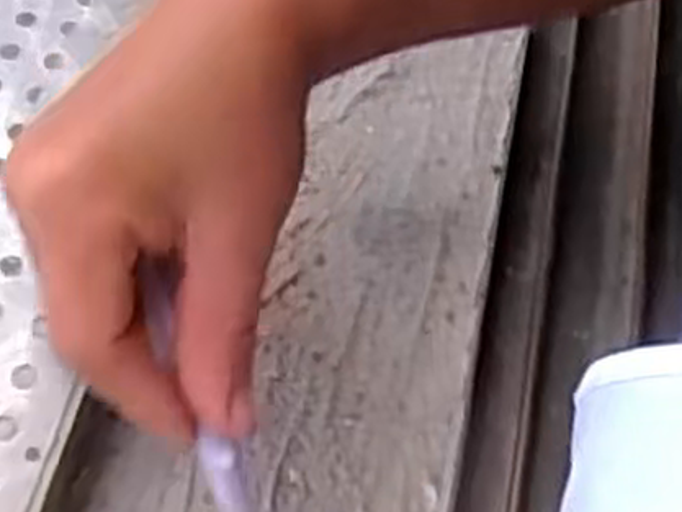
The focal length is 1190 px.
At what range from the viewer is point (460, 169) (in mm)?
444

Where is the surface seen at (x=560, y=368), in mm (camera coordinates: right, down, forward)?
(66, 34, 391)

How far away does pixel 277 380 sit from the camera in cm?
38.3

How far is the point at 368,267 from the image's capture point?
16.30 inches

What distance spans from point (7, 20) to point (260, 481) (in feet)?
0.63

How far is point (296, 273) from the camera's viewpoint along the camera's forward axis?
406mm

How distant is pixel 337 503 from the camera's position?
0.36 meters

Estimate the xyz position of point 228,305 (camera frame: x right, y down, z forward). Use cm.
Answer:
(-2.9, 1.2, 30.1)

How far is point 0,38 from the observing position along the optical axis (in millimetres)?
416

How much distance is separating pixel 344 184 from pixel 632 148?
10.2cm

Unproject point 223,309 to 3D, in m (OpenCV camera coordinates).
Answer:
(-0.030, 0.014, 0.301)

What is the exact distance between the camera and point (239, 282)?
30.1 cm

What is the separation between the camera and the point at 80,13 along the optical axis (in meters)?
0.43

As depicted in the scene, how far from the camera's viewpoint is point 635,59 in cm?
47.0
